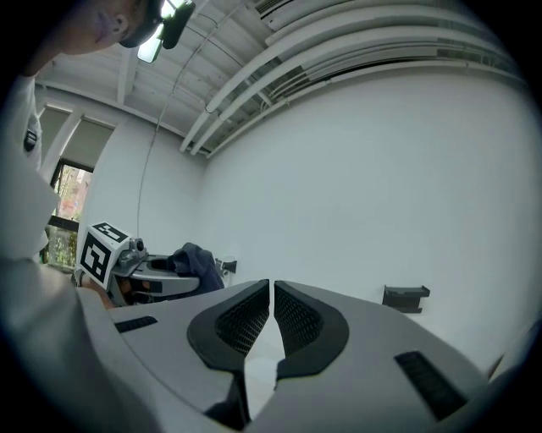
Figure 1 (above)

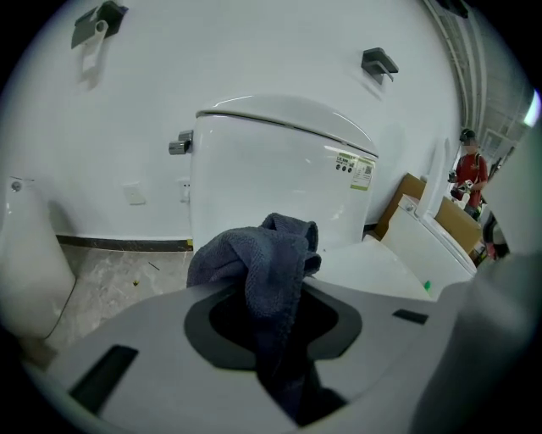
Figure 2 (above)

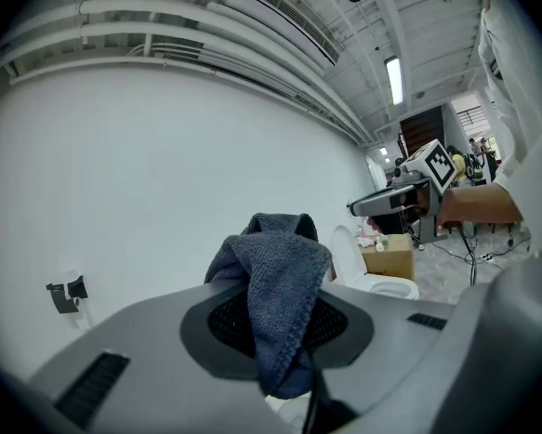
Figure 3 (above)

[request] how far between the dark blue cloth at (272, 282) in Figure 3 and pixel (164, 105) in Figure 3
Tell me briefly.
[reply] The distance is about 45.6 in.
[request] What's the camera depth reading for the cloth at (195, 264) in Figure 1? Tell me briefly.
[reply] Somewhere near 6.3 in.
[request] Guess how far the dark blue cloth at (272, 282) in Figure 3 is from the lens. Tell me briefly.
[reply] About 3.0 in.
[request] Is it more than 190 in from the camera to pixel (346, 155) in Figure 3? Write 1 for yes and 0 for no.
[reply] 0
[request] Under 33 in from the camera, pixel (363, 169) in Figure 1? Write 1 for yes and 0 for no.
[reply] 1
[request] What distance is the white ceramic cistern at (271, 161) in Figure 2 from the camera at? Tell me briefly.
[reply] Around 6.9 in.
